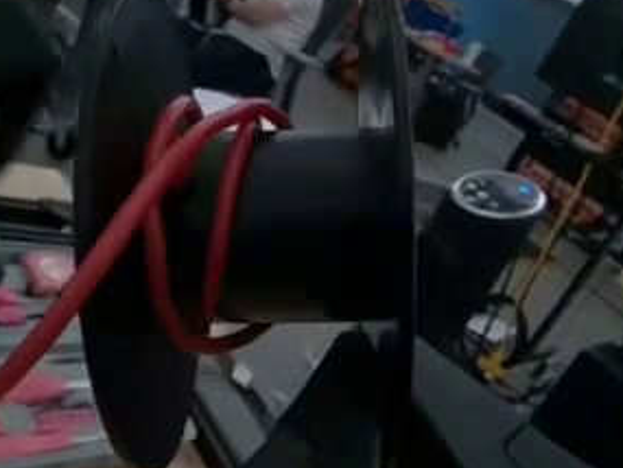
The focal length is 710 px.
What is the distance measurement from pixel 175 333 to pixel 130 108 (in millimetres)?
36

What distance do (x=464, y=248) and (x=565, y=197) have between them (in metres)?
1.864

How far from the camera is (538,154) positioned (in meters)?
2.690

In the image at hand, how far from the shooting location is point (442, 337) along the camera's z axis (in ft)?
3.349

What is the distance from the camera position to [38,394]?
0.509 meters

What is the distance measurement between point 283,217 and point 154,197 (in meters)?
0.020

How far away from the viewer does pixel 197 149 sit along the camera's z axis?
0.375ft

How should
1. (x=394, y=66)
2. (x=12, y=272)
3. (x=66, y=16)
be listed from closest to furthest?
(x=394, y=66), (x=12, y=272), (x=66, y=16)

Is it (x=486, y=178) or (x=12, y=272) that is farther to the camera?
(x=486, y=178)

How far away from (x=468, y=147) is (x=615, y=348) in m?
3.647

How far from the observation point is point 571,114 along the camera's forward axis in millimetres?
2590

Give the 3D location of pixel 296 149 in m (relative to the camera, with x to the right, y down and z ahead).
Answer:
(-0.002, -0.013, 0.114)

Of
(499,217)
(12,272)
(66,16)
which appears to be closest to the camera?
(12,272)

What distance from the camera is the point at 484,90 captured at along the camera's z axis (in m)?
5.432

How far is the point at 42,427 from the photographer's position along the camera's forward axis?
0.485 metres

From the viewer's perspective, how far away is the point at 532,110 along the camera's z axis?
8.686ft

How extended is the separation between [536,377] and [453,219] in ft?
6.422

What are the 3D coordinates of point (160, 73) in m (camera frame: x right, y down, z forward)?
(-0.026, -0.028, 0.124)

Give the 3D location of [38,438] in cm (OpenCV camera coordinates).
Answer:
(-18.3, 13.7, 47.2)

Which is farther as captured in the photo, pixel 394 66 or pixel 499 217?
pixel 499 217

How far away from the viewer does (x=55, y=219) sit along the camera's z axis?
0.726m

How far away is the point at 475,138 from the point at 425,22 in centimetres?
97.0

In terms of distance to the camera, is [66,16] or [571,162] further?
[66,16]
